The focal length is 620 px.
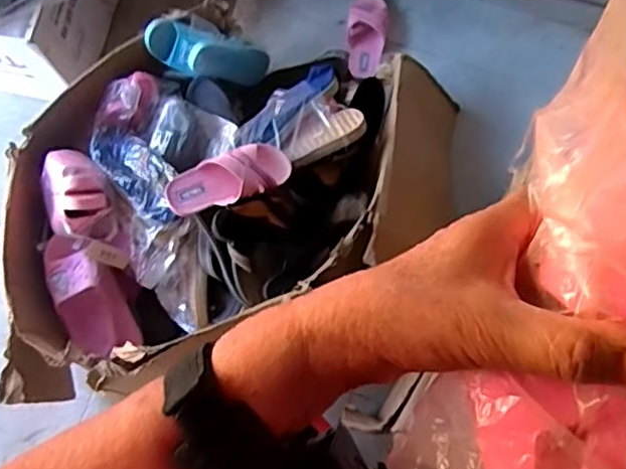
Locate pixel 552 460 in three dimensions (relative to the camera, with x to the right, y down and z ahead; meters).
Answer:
(0.084, 0.080, 0.216)

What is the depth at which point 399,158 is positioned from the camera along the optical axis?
1241mm

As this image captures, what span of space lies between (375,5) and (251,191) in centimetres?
71.7

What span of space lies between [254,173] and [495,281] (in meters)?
0.90

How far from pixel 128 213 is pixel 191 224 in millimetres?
128

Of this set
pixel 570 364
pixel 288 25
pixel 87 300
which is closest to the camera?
pixel 570 364

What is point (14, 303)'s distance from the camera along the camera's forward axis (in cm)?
108.2

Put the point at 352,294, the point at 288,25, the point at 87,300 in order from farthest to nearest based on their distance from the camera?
the point at 288,25 → the point at 87,300 → the point at 352,294

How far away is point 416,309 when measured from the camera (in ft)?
0.73

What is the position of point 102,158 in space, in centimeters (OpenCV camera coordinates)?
(-41.3, -14.9, 120.8)

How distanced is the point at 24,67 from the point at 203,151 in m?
0.46

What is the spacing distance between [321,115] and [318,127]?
26 mm

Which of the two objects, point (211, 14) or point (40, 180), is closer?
point (40, 180)

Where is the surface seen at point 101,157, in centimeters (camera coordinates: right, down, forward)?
(-41.5, -15.1, 120.8)

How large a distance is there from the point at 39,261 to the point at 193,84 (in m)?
0.47

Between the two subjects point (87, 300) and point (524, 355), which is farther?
point (87, 300)

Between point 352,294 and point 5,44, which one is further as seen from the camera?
point 5,44

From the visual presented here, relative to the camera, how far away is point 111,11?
1557mm

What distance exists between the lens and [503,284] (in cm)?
23.1

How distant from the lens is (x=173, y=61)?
4.194 ft

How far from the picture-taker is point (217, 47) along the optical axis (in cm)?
127.5

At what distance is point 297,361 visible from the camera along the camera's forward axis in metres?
0.23

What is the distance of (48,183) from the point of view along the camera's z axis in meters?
1.15
